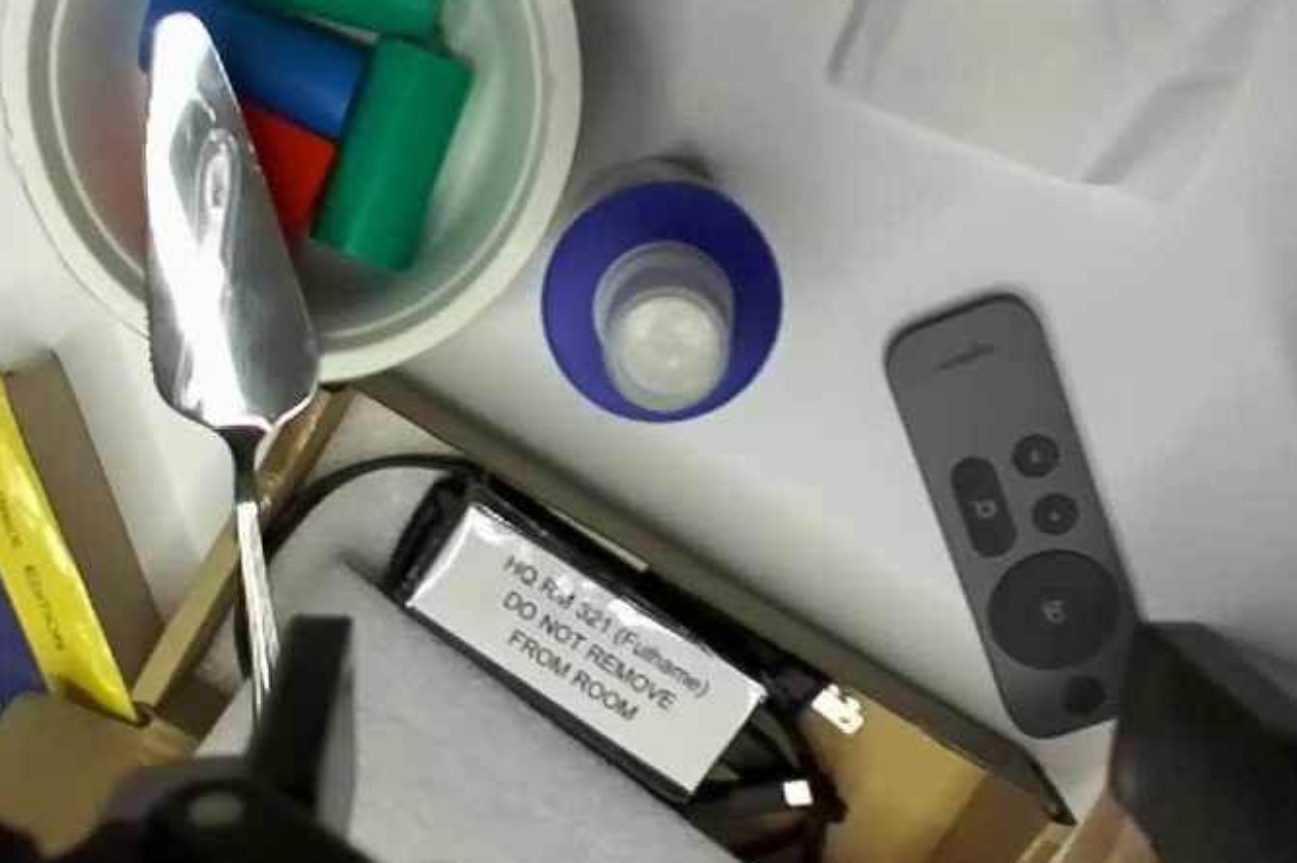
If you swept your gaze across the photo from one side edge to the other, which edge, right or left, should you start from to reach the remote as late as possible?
Left
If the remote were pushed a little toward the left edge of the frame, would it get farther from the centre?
No
